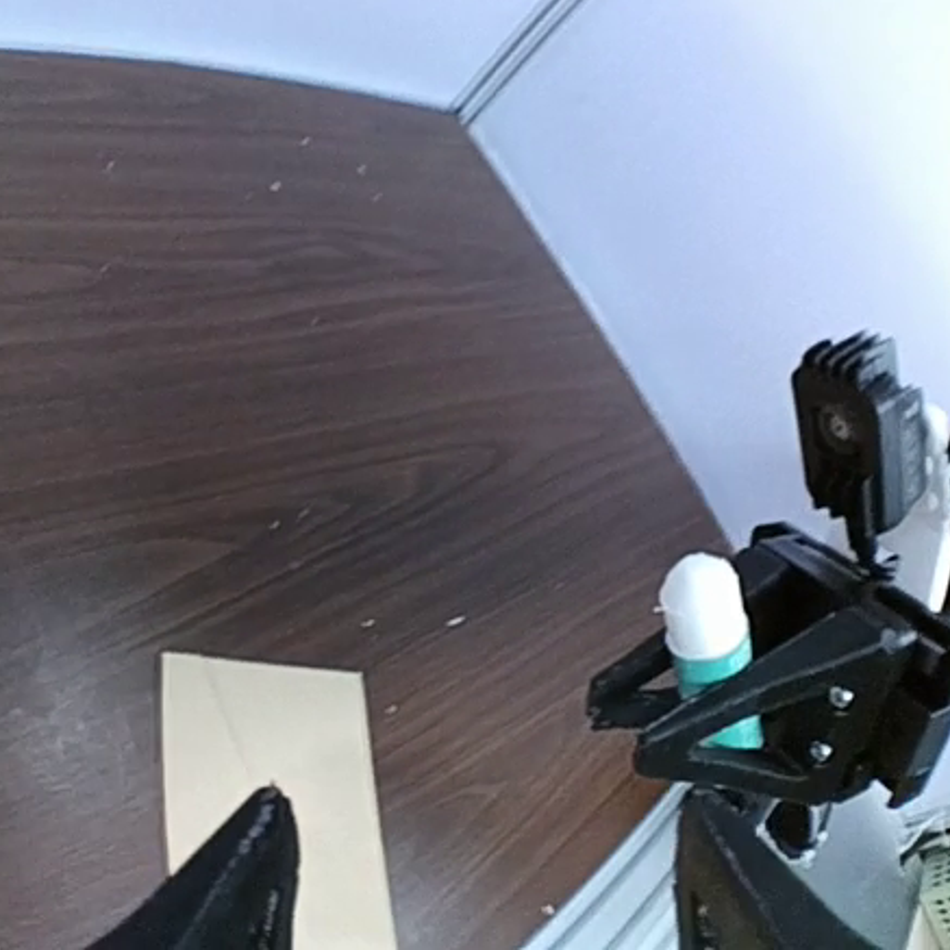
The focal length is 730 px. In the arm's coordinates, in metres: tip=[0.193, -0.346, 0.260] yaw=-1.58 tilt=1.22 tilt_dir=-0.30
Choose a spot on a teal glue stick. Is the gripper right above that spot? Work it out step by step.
Teal glue stick: at (701, 596)
Spot straight below the gripper: (120, 878)
Offset right in the picture ≈ 0.080 m
Offset up in the picture ≈ 0.070 m
Picture right, in the arm's axes = (cos(yaw), sin(yaw)) = (cos(-1.58), sin(-1.58)) = (-0.009, -1.000)
Picture up, in the arm's axes = (-sin(yaw), cos(yaw)) = (1.000, -0.009)
Move = offset right × picture right + offset up × picture up = 0.080 × (-0.009, -1.000) + 0.070 × (1.000, -0.009) = (0.069, -0.081) m
New position = tip + move = (0.193, -0.346) + (0.069, -0.081) = (0.262, -0.427) m
Distance to move = √(0.069² + (-0.081)²) = 0.106 m
Lined up (within 0.02 m)? 0.106 ≥ 0.02, so no
